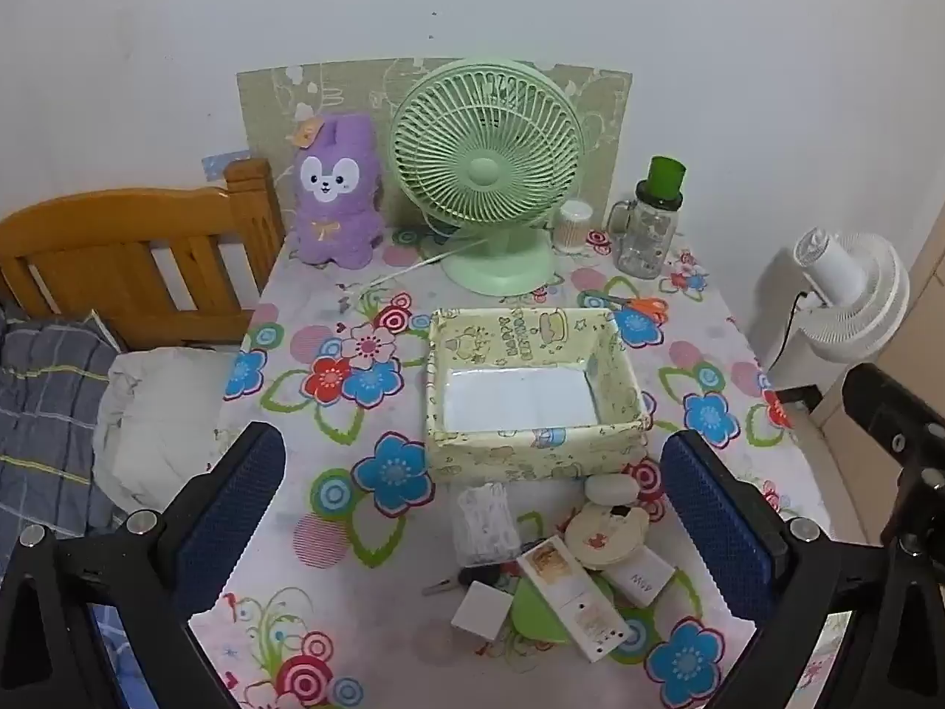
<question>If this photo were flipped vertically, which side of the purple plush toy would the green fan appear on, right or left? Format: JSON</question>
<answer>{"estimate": "right"}</answer>
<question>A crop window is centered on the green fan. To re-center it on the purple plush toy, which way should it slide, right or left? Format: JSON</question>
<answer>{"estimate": "left"}</answer>
